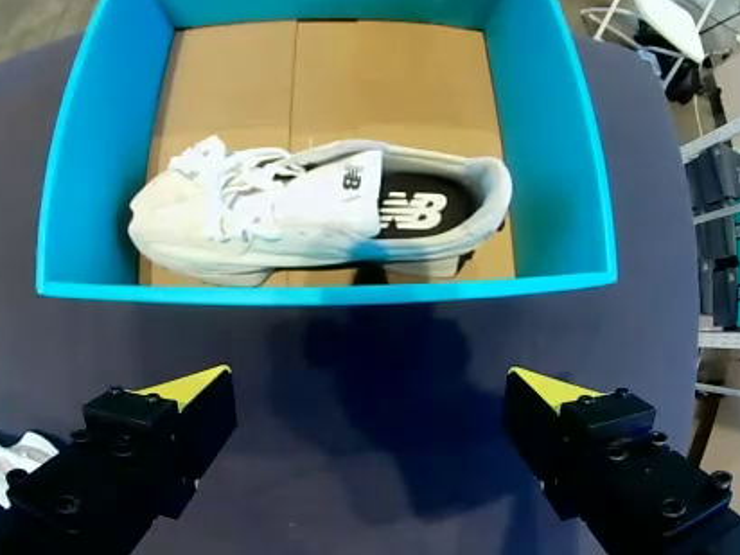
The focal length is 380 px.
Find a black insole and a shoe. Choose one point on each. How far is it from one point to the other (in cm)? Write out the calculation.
Black insole: pixel (421, 207), depth ≈ 28.8 cm
Shoe: pixel (225, 218), depth ≈ 23.5 cm
Gap across the image ≈ 13.4 cm
Depth gap = 28.8 − 23.5 = 5.3 cm
Straight-line distance = √(gap across the image² + depth gap²) = √(13.4² + 5.3²) = 14.4 cm
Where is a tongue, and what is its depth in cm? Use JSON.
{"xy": [333, 194], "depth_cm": 21.7}
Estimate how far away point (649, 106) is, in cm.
40.7
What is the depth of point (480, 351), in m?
0.33
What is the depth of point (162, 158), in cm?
32.1
